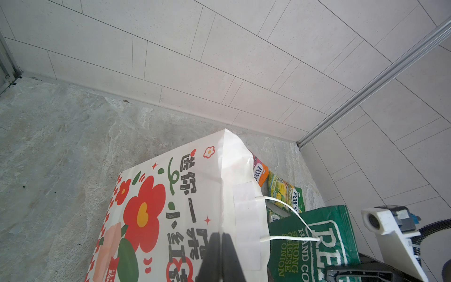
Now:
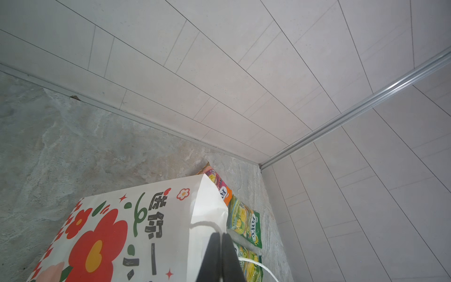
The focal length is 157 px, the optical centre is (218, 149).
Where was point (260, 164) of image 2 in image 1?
[297, 142]
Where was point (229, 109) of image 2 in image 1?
[255, 86]
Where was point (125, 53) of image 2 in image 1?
[157, 53]
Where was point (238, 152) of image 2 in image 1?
[271, 131]
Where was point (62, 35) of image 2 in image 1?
[111, 50]
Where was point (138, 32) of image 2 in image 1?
[165, 30]
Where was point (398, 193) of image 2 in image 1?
out of view
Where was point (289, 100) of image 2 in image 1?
[320, 62]
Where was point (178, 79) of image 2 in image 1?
[203, 66]
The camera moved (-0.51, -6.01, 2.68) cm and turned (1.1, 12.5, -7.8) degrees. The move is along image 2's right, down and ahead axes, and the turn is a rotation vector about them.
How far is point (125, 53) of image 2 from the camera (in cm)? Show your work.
In image 1: (157, 53)
Lens distortion: small, but non-square pixels can throw off triangulation
Depth: about 40.7 cm
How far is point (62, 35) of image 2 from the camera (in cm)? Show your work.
In image 1: (111, 50)
Lens distortion: small, but non-square pixels can throw off triangulation
Depth: about 36.0 cm
